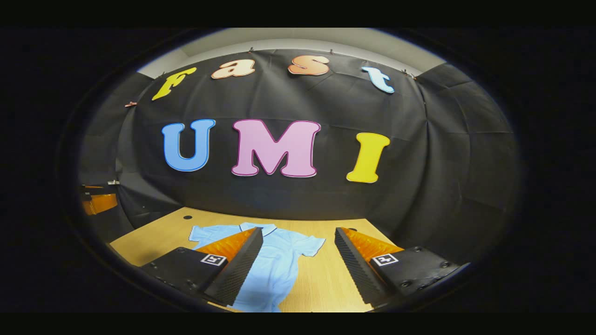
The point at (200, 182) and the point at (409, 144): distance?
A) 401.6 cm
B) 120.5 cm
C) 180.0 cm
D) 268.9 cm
B
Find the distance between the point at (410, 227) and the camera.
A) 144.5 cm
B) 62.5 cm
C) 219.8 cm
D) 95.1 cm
B
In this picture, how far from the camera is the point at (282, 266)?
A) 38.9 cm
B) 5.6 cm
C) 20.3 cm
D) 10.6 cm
A
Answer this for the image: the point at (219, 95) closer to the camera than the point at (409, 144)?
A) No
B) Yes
B
